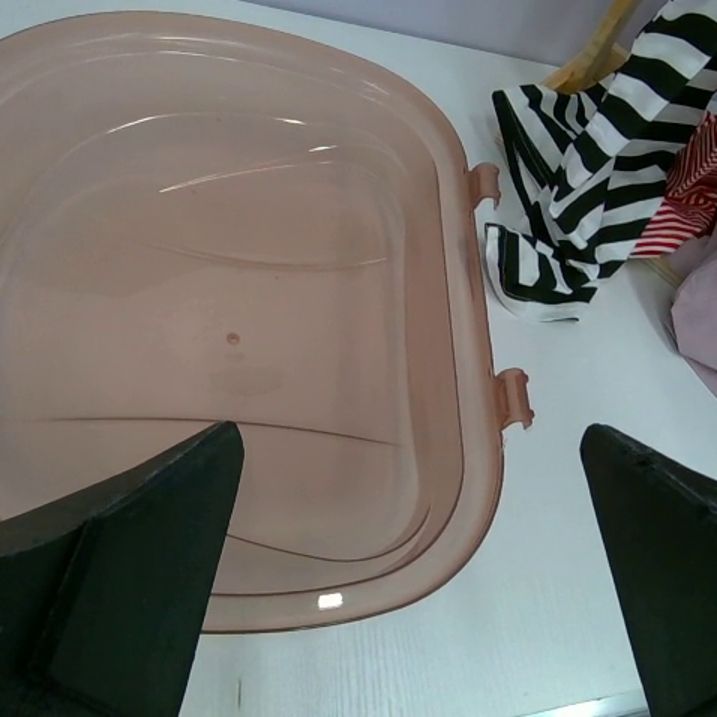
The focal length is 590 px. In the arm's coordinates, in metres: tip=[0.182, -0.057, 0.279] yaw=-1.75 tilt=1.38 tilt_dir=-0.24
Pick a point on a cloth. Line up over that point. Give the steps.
Cloth: at (590, 153)
Where the gripper would land: (305, 572)
Offset right in the image: about 0.187 m
Offset up in the image: about 0.329 m
Image right, in the arm's axes = (cos(yaw), sin(yaw)) = (cos(-1.75), sin(-1.75)) = (-0.178, -0.984)
Image up, in the arm's axes = (-sin(yaw), cos(yaw)) = (0.984, -0.178)
Move = offset right * image right + offset up * image up = 0.187 * (-0.178, -0.984) + 0.329 * (0.984, -0.178) = (0.290, -0.243) m
Goal = tip + move = (0.182, -0.057) + (0.290, -0.243) = (0.472, -0.300) m
Distance to move = sqrt(0.290^2 + (-0.243)^2) = 0.378 m
Lined up before moving (within 0.02 m)? 0.378 >= 0.02, so no
